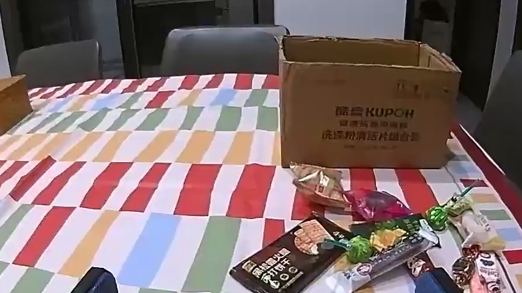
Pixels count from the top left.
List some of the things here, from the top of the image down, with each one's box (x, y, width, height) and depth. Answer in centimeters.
gray chair: [161, 25, 127, 51]; 96.6 cm
cardboard box: [280, 36, 180, 132]; 43.1 cm
gray chair: [15, 39, 86, 49]; 94.4 cm
brown snack bag: [289, 164, 62, 47]; 39.7 cm
pink snack package: [344, 190, 70, 32]; 36.5 cm
green wrapped candy: [446, 196, 27, 22]; 38.2 cm
green wrapped candy: [427, 206, 21, 26]; 36.0 cm
green wrapped candy: [347, 235, 26, 29]; 32.4 cm

